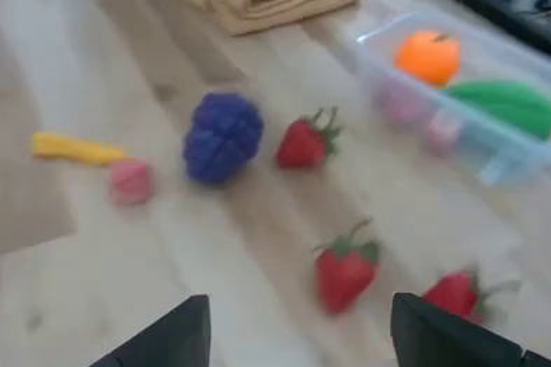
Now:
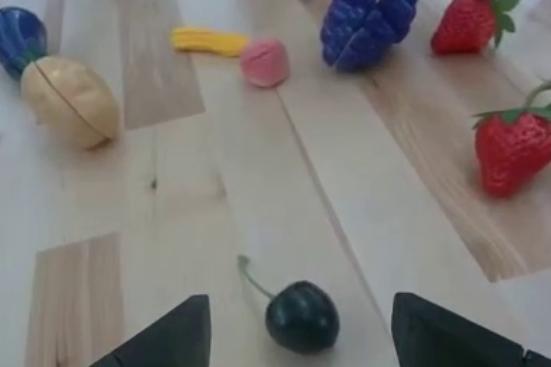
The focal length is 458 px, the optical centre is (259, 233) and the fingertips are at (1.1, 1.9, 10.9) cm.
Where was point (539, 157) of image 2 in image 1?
[360, 287]
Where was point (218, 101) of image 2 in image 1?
[88, 218]
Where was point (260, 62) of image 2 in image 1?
[129, 185]
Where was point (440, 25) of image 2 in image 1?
[282, 146]
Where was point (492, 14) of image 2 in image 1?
[321, 141]
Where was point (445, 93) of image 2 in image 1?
[288, 207]
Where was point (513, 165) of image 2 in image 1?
[343, 293]
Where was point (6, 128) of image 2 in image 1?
out of view
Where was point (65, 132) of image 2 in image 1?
out of view
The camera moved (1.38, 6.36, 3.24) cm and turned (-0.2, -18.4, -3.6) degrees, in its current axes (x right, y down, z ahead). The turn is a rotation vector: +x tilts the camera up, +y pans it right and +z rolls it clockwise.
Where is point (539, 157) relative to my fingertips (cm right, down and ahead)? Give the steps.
Same point in image 1: (360, 287)
Lens distortion: small
With the camera's turn undone = (360, 287) rotated by (0.2, 18.4, 3.6) degrees = (528, 305)
Disparity in y = 305 - 157 = 148 px
Pixels from centre = 305 - 233 = 72 px
Depth = (focal length · move down - pixels from centre · move ahead) / disparity = (458 · 6.36 - 72 · 3.24) / 148 = (2912.88 - 233.28) / 148 = 2679.6 / 148 = 18.1 cm
Right of the camera = (x - centre x) · depth / focal length = (539 - 259) · 18.1 / 458 = 11.1 cm
Down from the camera = (y - centre y) · depth / focal length = (157 - 233) · 18.1 / 458 = -3.0 cm
Offset = (right, down, depth) - fingertips = (11.1, -3.0, 18.1) - (1.1, 1.9, 10.9) = (10.0, -4.9, 7.2) cm
Would the fingertips close on that exact spot? no
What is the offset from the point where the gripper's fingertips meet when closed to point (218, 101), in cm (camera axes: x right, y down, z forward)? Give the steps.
Same point in image 1: (88, 218)
Lens distortion: small
With the camera's turn undone = (88, 218) rotated by (0.2, 18.4, 3.6) degrees = (244, 212)
Disparity in y = 212 - 101 = 111 px
Pixels from centre = 212 - 233 = -21 px
Depth = (focal length · move down - pixels from centre · move ahead) / disparity = (458 · 6.36 - (-21) · 3.24) / 111 = (2912.88 - (-68.04)) / 111 = 2980.92 / 111 = 26.9 cm
Right of the camera = (x - centre x) · depth / focal length = (218 - 259) · 26.9 / 458 = -2.4 cm
Down from the camera = (y - centre y) · depth / focal length = (101 - 233) · 26.9 / 458 = -7.8 cm
Offset = (right, down, depth) - fingertips = (-2.4, -7.8, 26.9) - (1.1, 1.9, 10.9) = (-3.5, -9.7, 16.0) cm
Would the fingertips close on that exact spot? no
